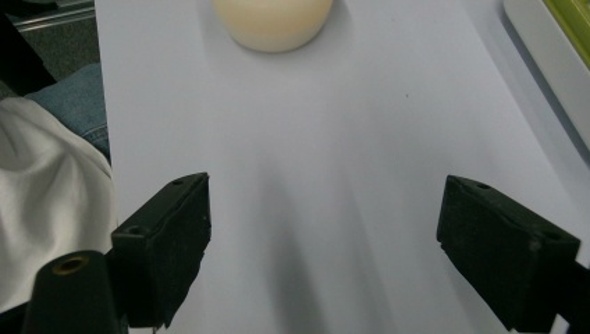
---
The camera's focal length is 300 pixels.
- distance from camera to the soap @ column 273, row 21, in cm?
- 14.2 centimetres
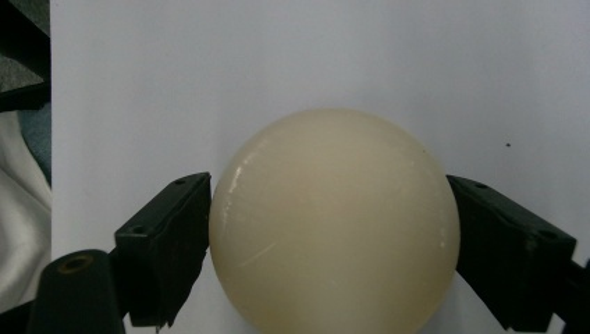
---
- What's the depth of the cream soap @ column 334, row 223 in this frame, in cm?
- 7.2 centimetres
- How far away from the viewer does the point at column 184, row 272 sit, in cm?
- 7.1 centimetres
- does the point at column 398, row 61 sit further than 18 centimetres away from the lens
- no
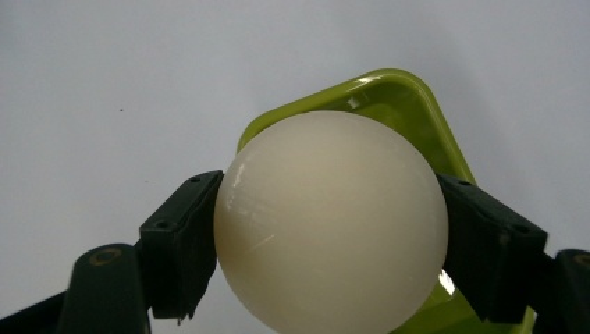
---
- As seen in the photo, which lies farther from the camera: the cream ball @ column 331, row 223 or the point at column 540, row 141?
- the point at column 540, row 141
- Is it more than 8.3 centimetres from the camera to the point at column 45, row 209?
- yes
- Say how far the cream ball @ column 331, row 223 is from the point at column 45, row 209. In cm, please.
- 18.0 centimetres
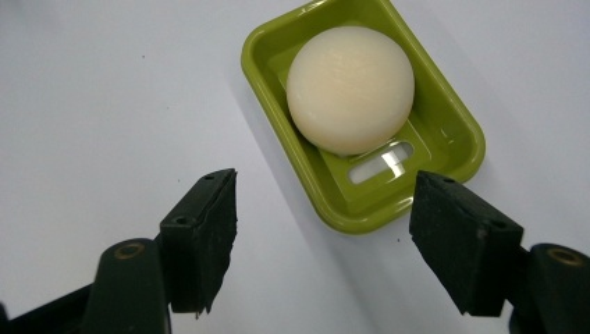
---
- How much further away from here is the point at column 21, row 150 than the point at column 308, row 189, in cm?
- 5.4 centimetres
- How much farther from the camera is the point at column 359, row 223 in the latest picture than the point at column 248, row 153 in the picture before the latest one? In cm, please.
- 6.6 centimetres
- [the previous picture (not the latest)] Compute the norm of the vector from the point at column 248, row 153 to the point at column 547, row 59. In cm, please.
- 18.6 centimetres
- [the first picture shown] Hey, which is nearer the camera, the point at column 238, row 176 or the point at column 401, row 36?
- the point at column 238, row 176
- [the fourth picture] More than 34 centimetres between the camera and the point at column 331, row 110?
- no
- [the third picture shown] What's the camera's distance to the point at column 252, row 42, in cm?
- 17.9 centimetres
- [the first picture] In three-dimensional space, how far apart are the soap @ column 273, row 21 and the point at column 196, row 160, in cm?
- 7.7 centimetres
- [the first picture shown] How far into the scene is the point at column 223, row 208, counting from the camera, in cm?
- 14.7 centimetres
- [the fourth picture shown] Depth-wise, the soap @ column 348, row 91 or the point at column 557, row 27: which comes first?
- the soap @ column 348, row 91
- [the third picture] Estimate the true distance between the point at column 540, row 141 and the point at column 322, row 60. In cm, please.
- 12.6 centimetres
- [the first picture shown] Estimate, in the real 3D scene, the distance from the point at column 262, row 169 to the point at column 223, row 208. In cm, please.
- 2.7 centimetres
